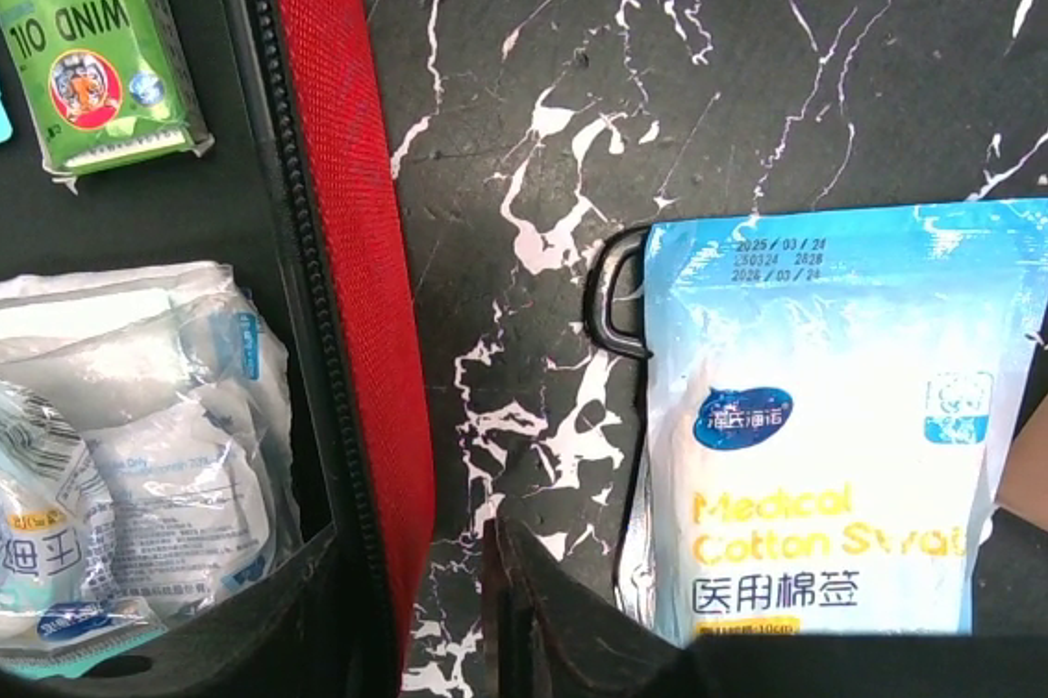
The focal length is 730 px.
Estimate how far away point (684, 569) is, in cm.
18.8
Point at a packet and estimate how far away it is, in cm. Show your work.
Location: (839, 365)
Opposite edges: (648, 430), (1014, 415)
Size in pixels = √((1014 - 648)² + (430 - 415)²) = 366 px
True size ≈ 8.6 cm
Distance = focal length · true size / size in pixels = 730 · 8.6 / 366 = 17.2 cm
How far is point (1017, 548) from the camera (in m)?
0.20
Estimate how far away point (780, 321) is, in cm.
17.1
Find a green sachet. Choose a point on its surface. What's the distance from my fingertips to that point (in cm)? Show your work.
Where the fingertips would meet: pixel (420, 529), depth ≈ 14.9 cm
Green sachet: pixel (102, 69), depth ≈ 15.0 cm
Forward = object depth - fingertip depth = 15.0 - 14.9 = 0.1 cm
Right of the fingertips ≈ -6.6 cm
Down from the fingertips ≈ -9.5 cm
Total distance = √(forward² + right² + down²) = √(0.1² + (-6.6)² + (-9.5)²) = 11.6 cm
